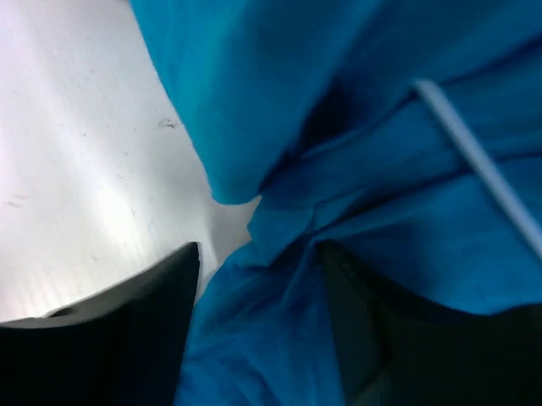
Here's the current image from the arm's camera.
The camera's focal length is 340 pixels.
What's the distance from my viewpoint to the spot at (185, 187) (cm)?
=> 19.1 cm
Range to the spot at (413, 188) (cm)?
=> 13.2 cm
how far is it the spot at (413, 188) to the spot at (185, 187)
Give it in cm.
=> 12.1 cm
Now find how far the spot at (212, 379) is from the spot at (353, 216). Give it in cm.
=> 10.4 cm
